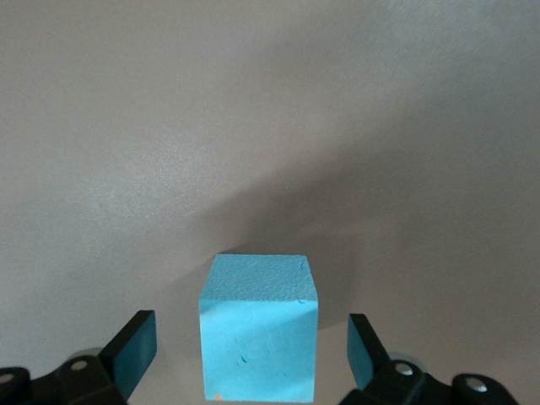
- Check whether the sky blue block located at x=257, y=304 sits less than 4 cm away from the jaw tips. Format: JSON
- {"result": true}
